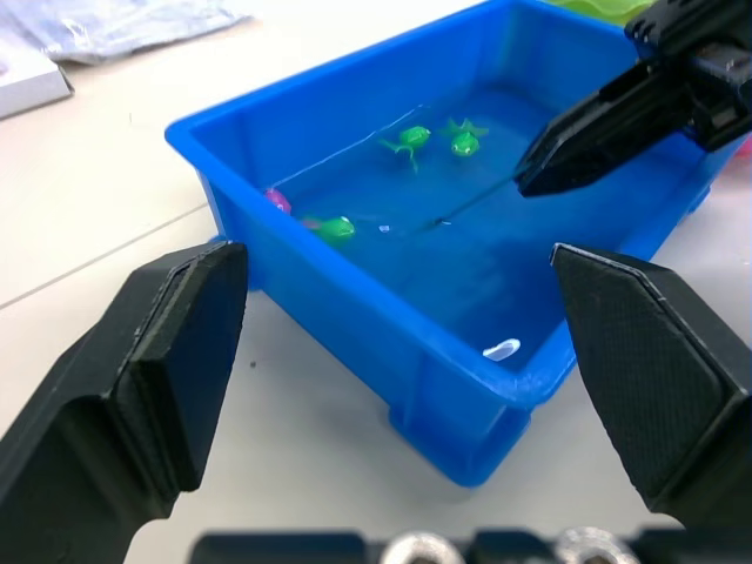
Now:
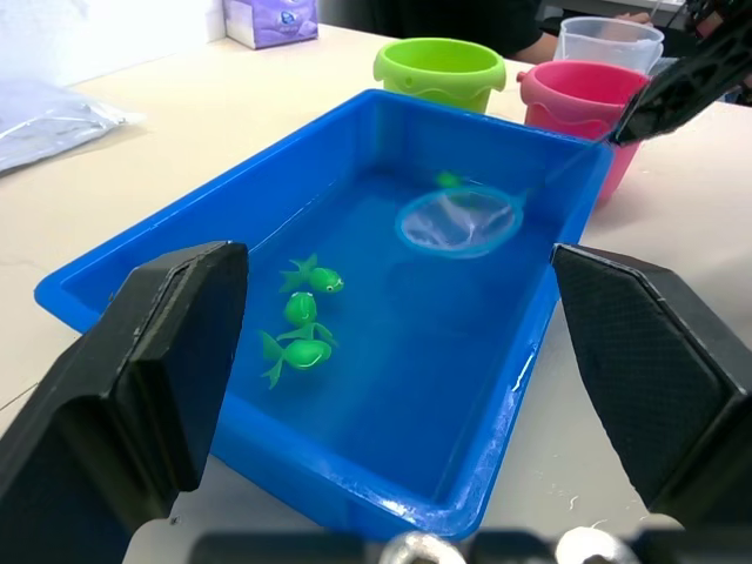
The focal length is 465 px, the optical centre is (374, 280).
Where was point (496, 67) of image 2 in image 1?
out of view
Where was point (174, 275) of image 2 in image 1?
on the gripper
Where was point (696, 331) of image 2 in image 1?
on the gripper
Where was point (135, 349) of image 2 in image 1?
on the gripper
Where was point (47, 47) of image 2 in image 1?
out of view
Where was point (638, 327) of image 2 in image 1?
on the gripper
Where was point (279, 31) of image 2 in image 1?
out of view
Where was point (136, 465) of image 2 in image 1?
on the gripper
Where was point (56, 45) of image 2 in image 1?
out of view
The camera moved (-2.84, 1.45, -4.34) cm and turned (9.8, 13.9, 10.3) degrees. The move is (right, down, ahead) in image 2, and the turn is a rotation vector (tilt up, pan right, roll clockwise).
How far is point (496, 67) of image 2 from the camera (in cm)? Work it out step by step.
In image 1: out of view, so can't triangulate
Estimated depth ≈ 38.4 cm
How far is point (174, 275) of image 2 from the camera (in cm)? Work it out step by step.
In image 1: it moves with the camera, so can't triangulate
Estimated depth ≈ 7.0 cm
